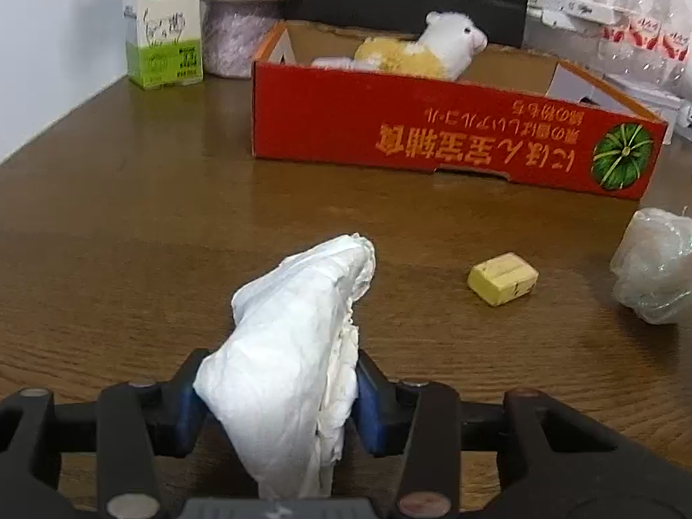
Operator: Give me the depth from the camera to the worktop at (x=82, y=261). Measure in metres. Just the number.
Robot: 0.245
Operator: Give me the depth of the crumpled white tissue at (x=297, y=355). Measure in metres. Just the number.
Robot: 0.118
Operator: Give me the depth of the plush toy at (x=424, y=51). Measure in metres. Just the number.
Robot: 0.443
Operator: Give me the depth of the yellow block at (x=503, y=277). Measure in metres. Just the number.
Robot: 0.223
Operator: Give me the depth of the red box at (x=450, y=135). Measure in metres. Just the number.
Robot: 0.330
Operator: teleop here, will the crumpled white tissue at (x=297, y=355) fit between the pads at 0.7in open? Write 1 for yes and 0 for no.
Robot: 0
